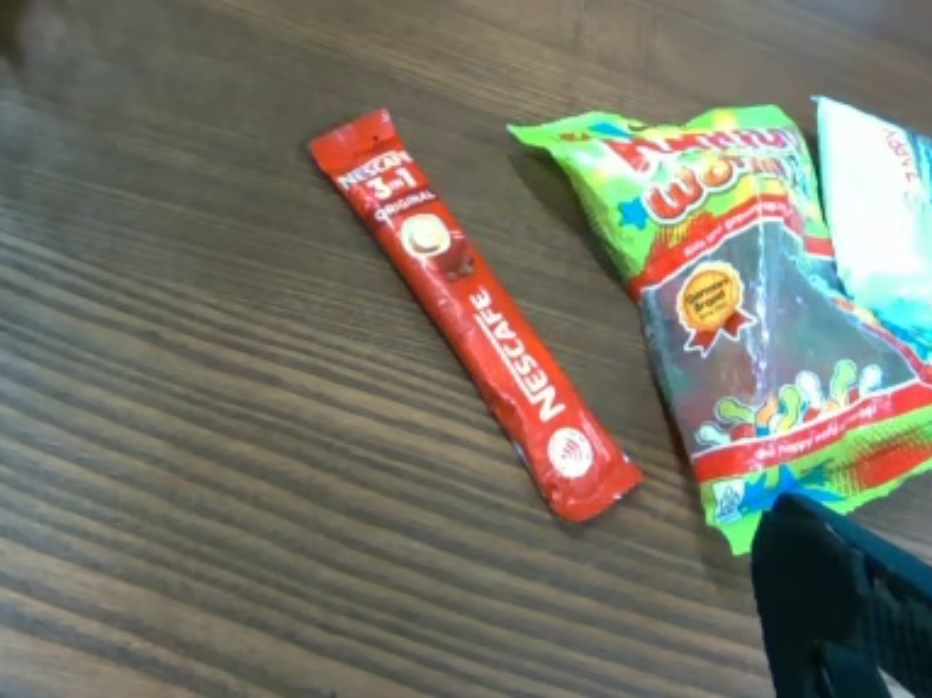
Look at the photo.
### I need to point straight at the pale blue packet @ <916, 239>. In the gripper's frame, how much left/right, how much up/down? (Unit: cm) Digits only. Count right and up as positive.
(21.7, -5.3)

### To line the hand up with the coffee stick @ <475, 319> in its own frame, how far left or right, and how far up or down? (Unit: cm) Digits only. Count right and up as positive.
(4.1, -6.0)

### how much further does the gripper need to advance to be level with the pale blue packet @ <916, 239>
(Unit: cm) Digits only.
20.4

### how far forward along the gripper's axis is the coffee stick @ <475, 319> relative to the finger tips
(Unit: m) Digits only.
0.155

